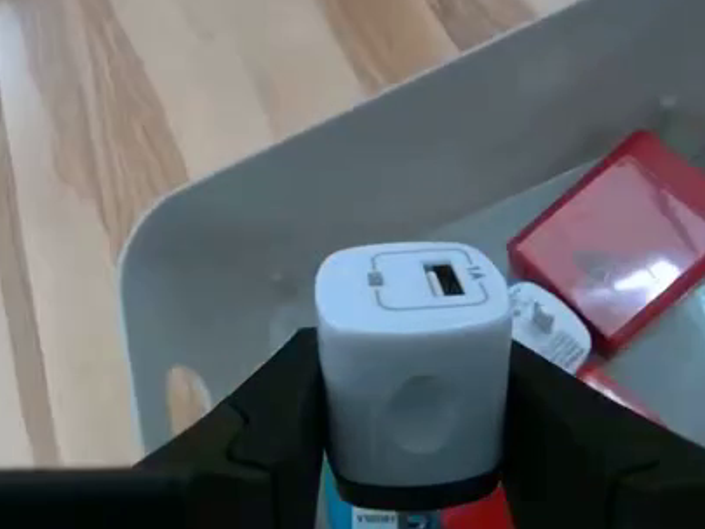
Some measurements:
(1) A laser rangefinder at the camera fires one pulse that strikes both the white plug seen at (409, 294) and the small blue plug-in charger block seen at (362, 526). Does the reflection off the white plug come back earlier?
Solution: yes
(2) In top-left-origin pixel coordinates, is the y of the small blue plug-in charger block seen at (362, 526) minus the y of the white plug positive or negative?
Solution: positive
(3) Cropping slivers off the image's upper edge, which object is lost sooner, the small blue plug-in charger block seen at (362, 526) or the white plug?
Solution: the white plug
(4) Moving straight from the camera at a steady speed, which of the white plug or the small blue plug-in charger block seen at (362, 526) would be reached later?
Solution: the small blue plug-in charger block
